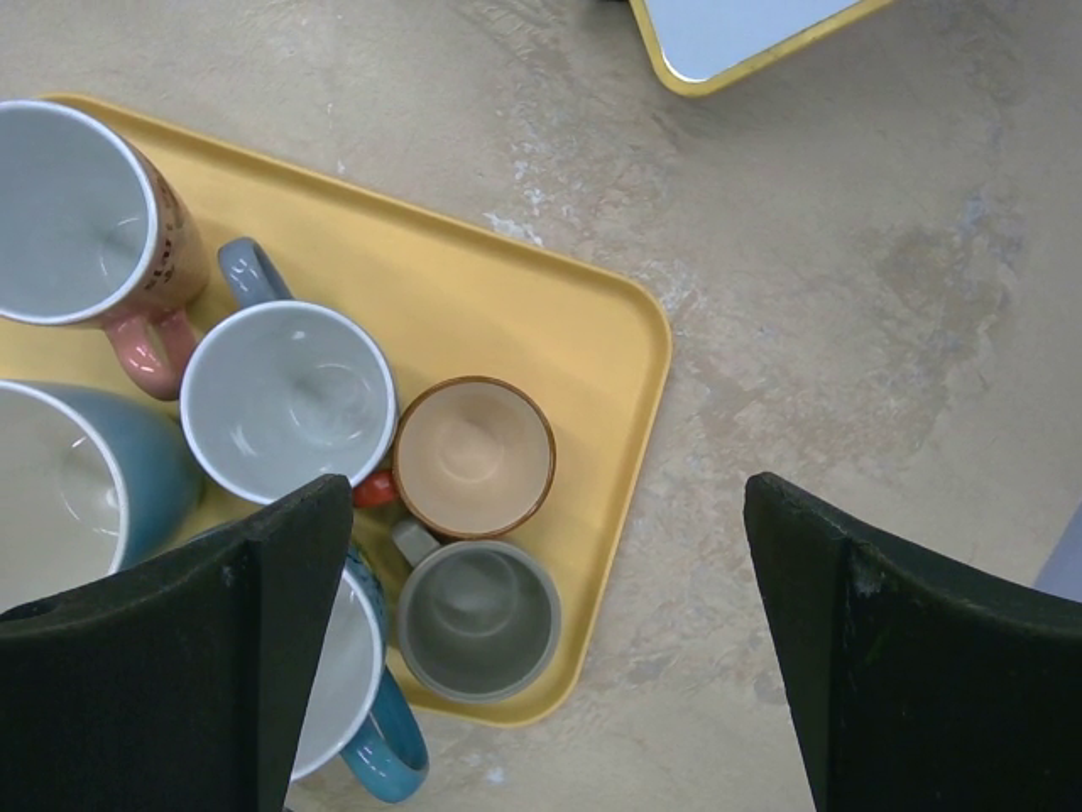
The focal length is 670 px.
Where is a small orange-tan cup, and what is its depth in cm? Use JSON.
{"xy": [474, 457], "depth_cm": 31.1}
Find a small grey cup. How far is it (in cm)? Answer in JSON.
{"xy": [479, 618], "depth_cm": 31.1}
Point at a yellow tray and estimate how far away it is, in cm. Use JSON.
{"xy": [508, 313], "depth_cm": 31.7}
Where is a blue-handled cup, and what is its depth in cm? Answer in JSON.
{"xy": [386, 753], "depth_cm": 22.9}
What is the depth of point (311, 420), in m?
0.27
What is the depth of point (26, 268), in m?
0.23
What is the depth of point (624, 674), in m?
0.34
